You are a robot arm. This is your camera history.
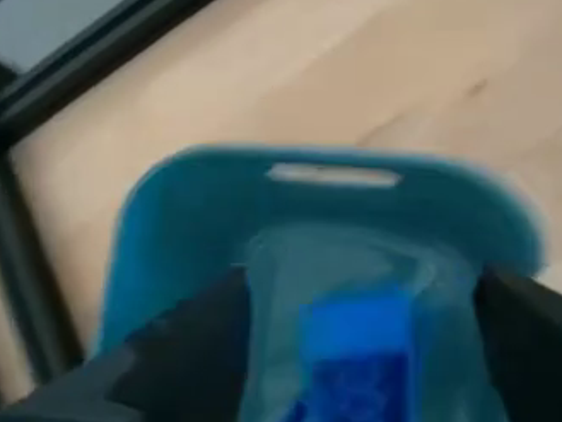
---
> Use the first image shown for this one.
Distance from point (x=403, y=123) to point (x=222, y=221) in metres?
0.094 meters.
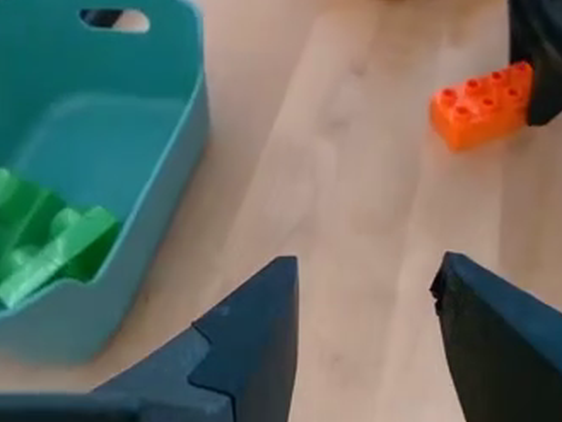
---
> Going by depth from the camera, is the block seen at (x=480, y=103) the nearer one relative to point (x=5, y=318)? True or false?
False.
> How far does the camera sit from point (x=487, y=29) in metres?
0.369 meters.
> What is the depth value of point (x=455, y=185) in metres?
0.300 meters.
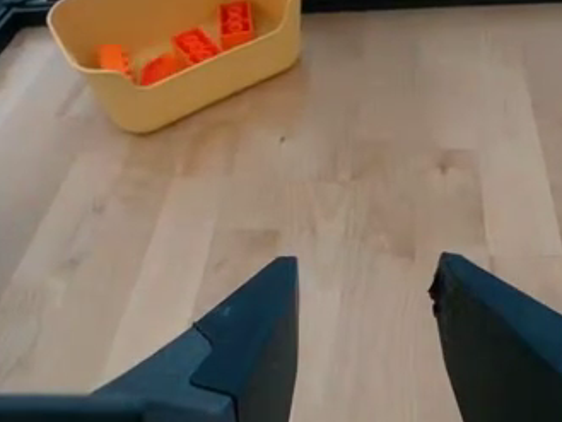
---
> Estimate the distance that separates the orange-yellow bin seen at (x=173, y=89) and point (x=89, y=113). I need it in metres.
0.108 meters.
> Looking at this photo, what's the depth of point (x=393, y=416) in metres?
0.296 meters.
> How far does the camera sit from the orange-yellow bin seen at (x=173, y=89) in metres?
0.451 meters.
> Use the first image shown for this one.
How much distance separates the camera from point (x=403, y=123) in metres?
0.251 meters.
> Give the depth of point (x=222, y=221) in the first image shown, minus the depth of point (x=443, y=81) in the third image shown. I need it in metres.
-0.239 meters.
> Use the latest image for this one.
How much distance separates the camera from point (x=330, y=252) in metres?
0.372 meters.
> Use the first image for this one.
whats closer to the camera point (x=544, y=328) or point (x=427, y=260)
Point (x=544, y=328).
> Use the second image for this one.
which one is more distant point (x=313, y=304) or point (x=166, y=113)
Point (x=166, y=113).
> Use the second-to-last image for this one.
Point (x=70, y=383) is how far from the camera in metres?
0.268 meters.
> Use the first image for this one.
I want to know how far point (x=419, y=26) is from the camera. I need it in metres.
0.256 meters.
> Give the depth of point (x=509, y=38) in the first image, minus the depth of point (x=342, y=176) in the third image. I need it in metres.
-0.173 meters.
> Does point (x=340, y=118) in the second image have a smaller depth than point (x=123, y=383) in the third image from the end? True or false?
False.
